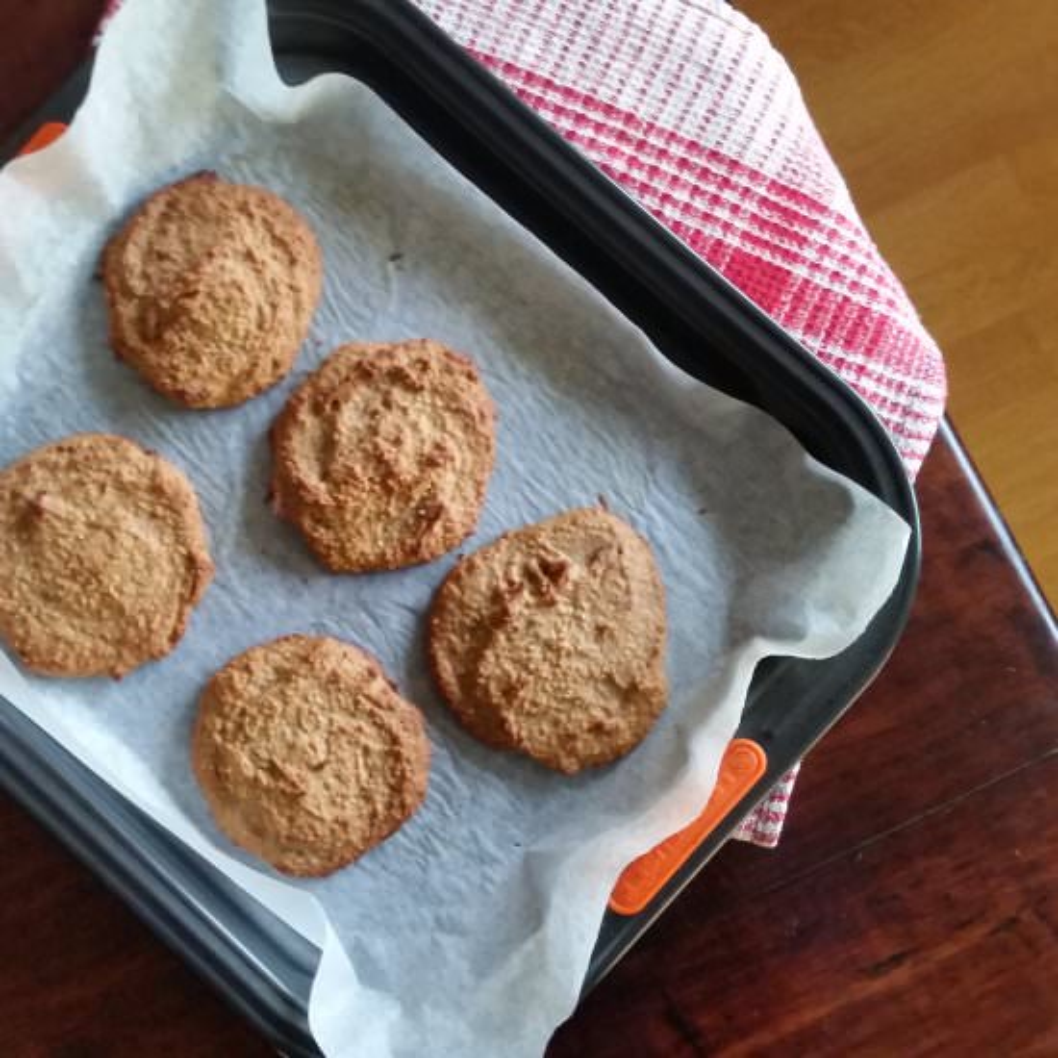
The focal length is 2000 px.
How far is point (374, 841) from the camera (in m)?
0.639
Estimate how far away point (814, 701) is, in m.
0.633
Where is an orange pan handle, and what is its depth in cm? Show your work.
Pixel: (691, 835)
Edges: (618, 912), (760, 749)
Apparent size = sqrt((760 - 618)^2 + (912 - 749)^2) = 216 px
True size ≈ 6.8 cm
Distance from the camera = focal length * true size / apparent size = 2000 * 6.8 / 216 = 63.0 cm
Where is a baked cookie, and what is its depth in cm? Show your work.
Pixel: (554, 641)
Edges: (539, 760), (572, 510)
Apparent size = sqrt((572 - 539)^2 + (760 - 510)^2) = 252 px
True size ≈ 8.2 cm
Distance from the camera = focal length * true size / apparent size = 2000 * 8.2 / 252 = 65.1 cm
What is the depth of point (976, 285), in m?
0.863
